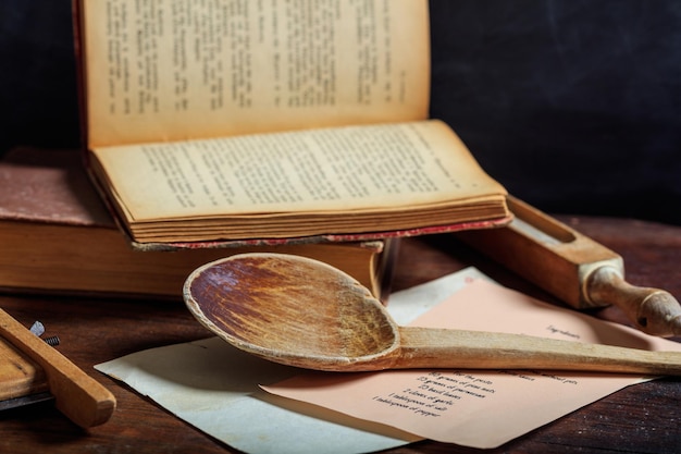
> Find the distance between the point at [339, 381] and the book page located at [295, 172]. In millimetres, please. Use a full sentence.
Taking depth into account, the point at [339, 381] and the book page located at [295, 172] are 135 mm apart.
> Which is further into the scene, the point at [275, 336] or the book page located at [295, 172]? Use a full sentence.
Of the point at [275, 336] and the book page located at [295, 172], the one farther from the camera is the book page located at [295, 172].
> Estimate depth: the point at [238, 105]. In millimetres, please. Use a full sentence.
Relative to the camera, the point at [238, 105] sits at a depth of 757 mm.
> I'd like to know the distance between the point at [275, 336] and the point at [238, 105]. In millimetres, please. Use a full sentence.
The 3D distance between the point at [275, 336] and the point at [238, 105] comes to 189 mm.
